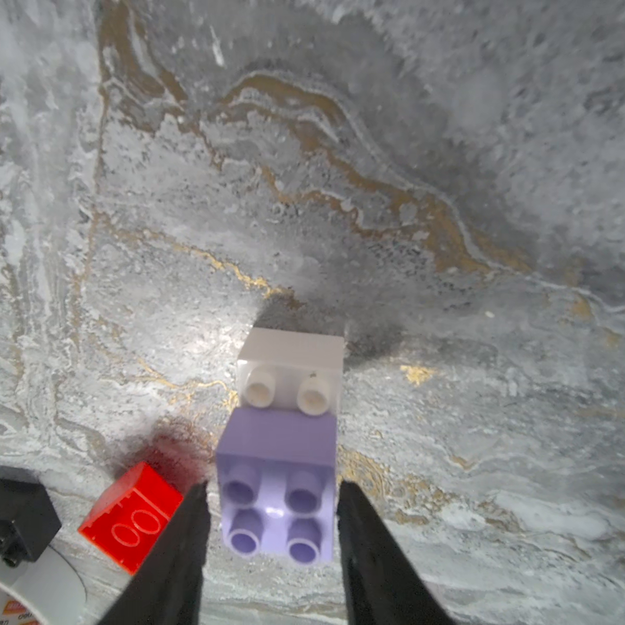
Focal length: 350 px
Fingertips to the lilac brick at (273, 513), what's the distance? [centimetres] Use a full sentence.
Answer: The Euclidean distance from the gripper fingertips to the lilac brick at (273, 513) is 0.8 cm.
